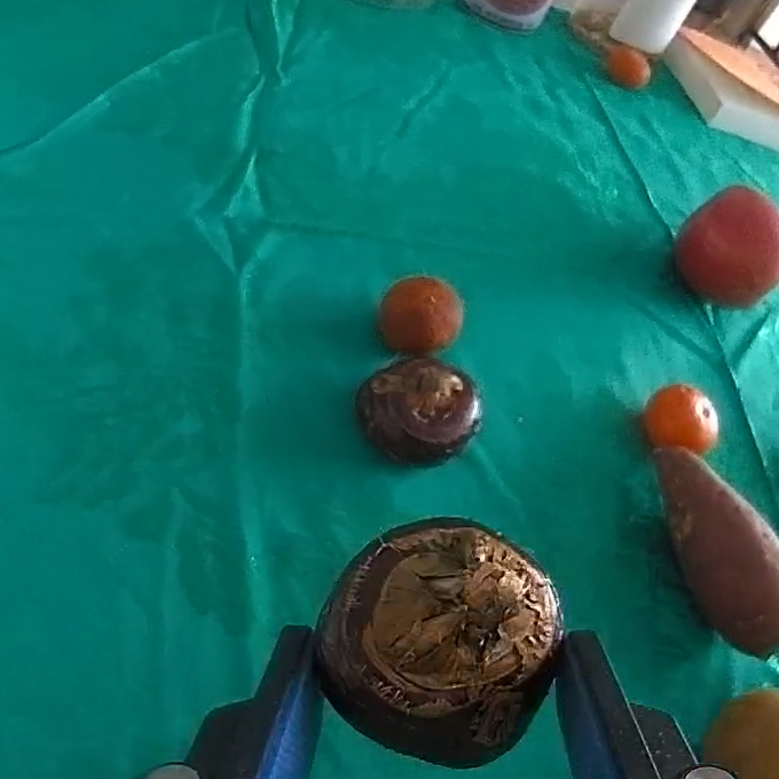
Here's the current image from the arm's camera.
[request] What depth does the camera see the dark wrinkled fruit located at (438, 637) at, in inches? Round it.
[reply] 4
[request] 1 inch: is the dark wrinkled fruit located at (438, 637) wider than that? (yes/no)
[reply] Yes
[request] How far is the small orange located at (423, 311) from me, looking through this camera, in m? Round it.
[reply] 0.25
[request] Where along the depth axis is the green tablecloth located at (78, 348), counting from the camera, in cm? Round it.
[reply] 23
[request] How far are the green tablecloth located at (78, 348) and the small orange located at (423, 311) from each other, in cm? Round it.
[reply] 13
